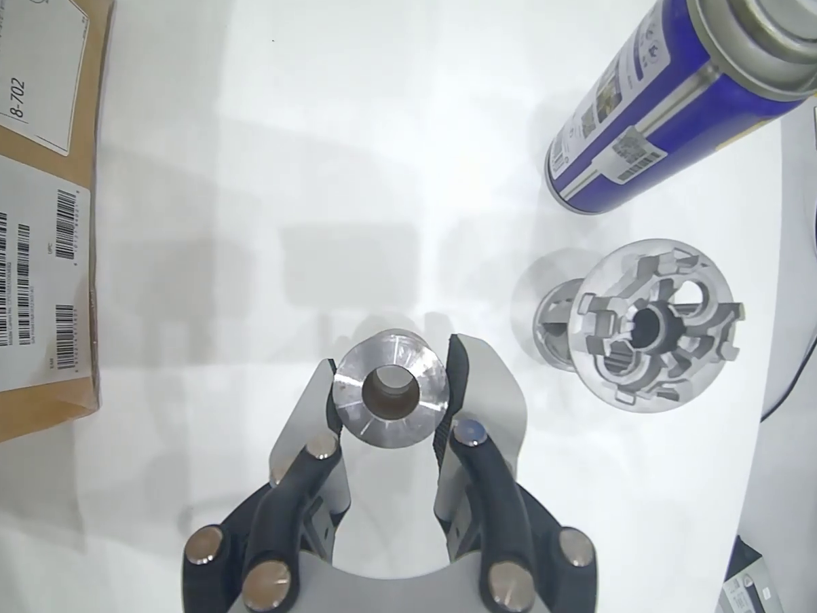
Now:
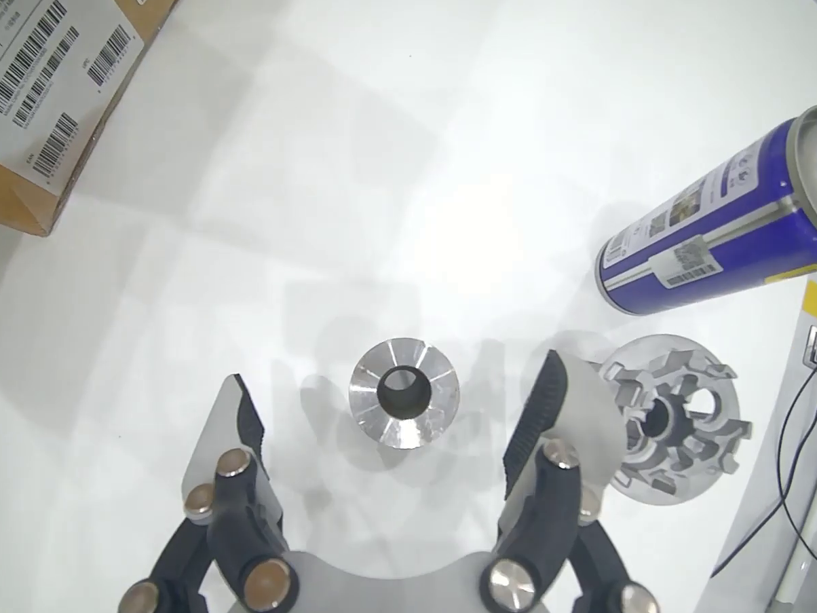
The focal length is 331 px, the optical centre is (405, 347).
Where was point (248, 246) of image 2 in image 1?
[213, 302]
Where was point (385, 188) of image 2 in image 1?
[309, 189]
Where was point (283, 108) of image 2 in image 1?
[178, 153]
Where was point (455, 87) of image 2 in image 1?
[332, 48]
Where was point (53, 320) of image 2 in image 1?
[88, 434]
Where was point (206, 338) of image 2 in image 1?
[218, 398]
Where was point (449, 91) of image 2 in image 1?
[327, 55]
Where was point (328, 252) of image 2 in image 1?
[284, 277]
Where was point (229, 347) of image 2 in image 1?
[241, 398]
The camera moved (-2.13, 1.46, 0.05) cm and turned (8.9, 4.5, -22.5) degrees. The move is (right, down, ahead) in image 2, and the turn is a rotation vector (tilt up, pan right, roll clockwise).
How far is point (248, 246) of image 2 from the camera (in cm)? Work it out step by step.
Match in image 1: (213, 302)
Lens distortion: small
Without the rotation = (213, 302) rotated by (-8.9, -4.5, 22.5) degrees = (206, 275)
Disparity in x = 206 - 248 = -42 px
Pixels from centre = 206 - 405 = -199 px
Depth = (focal length × move right - pixels from centre × move ahead) / disparity = (331 × (-2.13) - (-199) × 0.05) / (-42) = (-705.03 - (-9.95)) / (-42) = -695.08 / (-42) = 16.5 cm
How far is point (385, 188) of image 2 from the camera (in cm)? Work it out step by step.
Match in image 1: (309, 189)
Lens distortion: small
Without the rotation = (309, 189) rotated by (-8.9, -4.5, 22.5) degrees = (344, 217)
Disparity in x = 344 - 385 = -41 px
Pixels from centre = 344 - 405 = -61 px
Depth = (focal length × move right - pixels from centre × move ahead) / disparity = (331 × (-2.13) - (-61) × 0.05) / (-41) = (-705.03 - (-3.05)) / (-41) = -701.98 / (-41) = 17.1 cm
